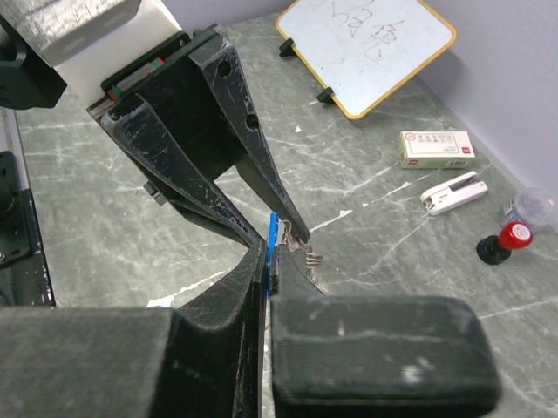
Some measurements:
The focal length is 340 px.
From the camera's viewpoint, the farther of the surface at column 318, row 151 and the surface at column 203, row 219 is the surface at column 318, row 151.
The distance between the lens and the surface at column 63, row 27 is 0.121 meters.
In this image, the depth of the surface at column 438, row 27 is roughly 0.546 meters.
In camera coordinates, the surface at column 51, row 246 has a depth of 0.485 meters.
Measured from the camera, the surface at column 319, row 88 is 0.659 meters away.
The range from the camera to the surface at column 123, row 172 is 0.549 meters.
